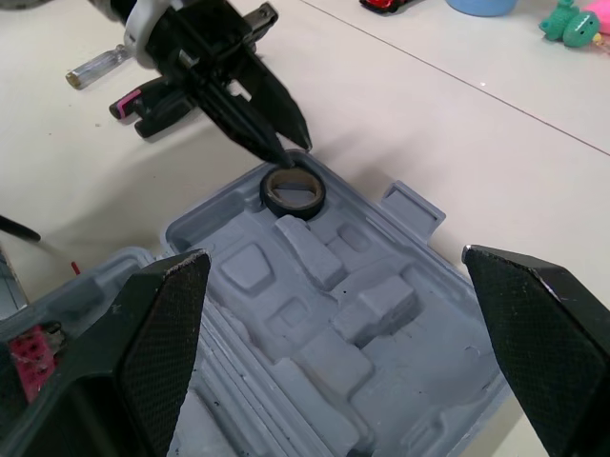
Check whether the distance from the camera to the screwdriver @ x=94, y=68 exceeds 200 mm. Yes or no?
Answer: yes
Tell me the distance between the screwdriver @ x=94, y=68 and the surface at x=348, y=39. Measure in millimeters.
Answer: Estimated: 264 mm.
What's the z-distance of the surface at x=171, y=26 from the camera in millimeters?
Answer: Around 201 mm.
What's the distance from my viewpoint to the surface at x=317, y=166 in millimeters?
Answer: Close to 270 mm.
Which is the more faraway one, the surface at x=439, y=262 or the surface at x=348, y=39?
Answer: Looks like the surface at x=348, y=39.
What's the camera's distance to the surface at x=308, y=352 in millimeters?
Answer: The surface at x=308, y=352 sits about 201 mm away.
